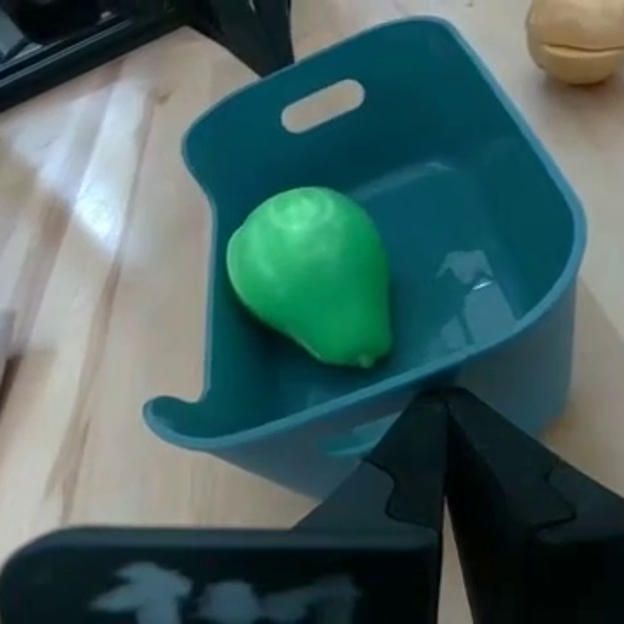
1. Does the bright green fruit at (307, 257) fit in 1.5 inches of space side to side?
No.
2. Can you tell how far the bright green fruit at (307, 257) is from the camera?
The depth is 6.5 inches.
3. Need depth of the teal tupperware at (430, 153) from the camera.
Close to 9.1 inches.
